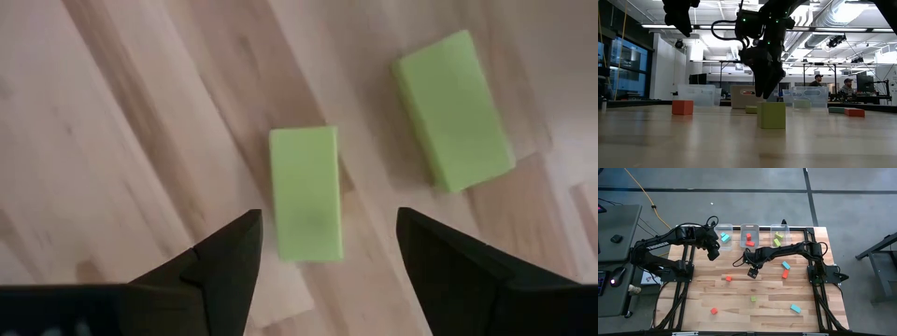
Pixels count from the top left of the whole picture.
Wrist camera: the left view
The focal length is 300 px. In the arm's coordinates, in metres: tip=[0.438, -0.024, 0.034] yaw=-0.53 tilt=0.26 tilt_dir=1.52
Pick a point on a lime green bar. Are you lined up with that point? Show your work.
Lime green bar: at (305, 190)
Where the gripper would land: (336, 201)
Gap right in the image ≈ -0.013 m
Gap up in the image ≈ 0.005 m
Image right, in the arm's axes = (cos(yaw), sin(yaw)) = (cos(-0.53), sin(-0.53)) = (0.863, -0.506)
Image up, in the arm's axes = (-sin(yaw), cos(yaw)) = (0.506, 0.863)
Move = gap right × image right + gap up × image up = -0.013 × (0.863, -0.506) + 0.005 × (0.506, 0.863) = (-0.009, 0.011) m
Goal = tip + move = (0.438, -0.024) + (-0.009, 0.011) = (0.429, -0.013) m
Distance to move = √((-0.009)² + 0.011²) = 0.014 m
Lined up (within 0.02 m)? 0.014 < 0.02, so yes
